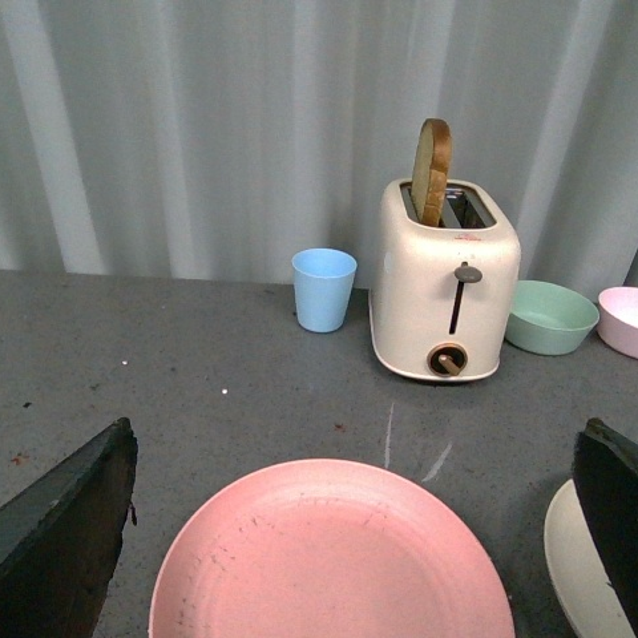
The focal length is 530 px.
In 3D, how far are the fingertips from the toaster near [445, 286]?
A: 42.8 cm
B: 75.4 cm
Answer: A: 42.8 cm
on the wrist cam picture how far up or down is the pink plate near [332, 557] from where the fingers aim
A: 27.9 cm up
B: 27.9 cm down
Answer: B: 27.9 cm down
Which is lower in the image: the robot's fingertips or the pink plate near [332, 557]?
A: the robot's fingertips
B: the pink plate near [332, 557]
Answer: B: the pink plate near [332, 557]
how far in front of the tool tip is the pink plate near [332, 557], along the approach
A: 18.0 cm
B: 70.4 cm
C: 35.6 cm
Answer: A: 18.0 cm
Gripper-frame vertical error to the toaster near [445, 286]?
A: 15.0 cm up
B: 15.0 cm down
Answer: B: 15.0 cm down
